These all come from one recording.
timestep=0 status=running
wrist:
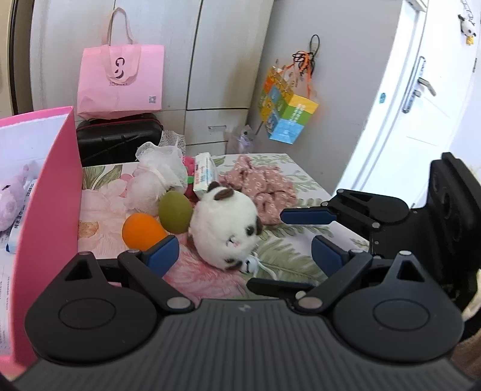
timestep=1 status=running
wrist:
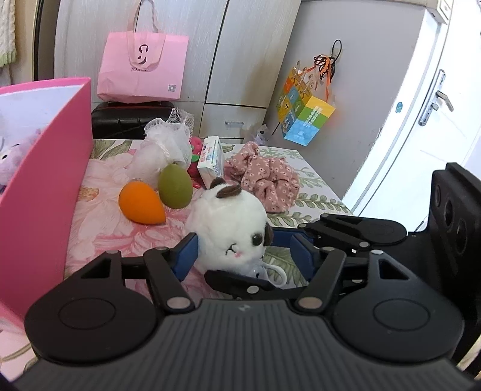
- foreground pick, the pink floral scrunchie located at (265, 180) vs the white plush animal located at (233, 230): The white plush animal
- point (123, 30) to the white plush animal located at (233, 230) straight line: 91 cm
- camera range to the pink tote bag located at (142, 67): 66 cm
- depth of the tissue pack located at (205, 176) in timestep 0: 27 cm
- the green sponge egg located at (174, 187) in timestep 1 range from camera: 23 cm
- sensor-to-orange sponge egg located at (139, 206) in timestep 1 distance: 20 cm
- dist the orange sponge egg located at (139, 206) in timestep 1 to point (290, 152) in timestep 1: 34 cm
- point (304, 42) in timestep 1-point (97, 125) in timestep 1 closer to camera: Point (97, 125) in timestep 1
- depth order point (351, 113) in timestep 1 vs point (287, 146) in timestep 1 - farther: Point (287, 146) in timestep 1
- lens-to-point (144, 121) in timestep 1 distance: 70 cm
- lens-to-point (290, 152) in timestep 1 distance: 46 cm
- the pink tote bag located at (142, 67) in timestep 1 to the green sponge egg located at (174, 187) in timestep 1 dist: 66 cm
